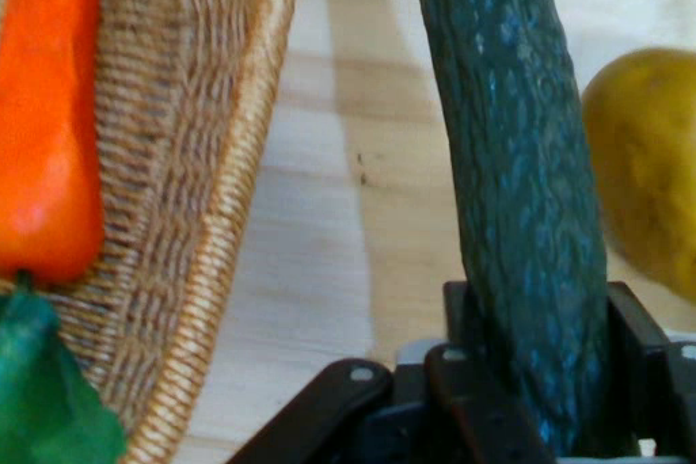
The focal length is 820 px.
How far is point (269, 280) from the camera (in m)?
0.282
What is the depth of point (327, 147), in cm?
29.8
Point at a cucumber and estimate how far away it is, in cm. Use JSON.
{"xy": [529, 228], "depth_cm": 15.0}
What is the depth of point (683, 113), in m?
0.246
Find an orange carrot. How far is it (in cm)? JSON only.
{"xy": [31, 210], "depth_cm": 24.2}
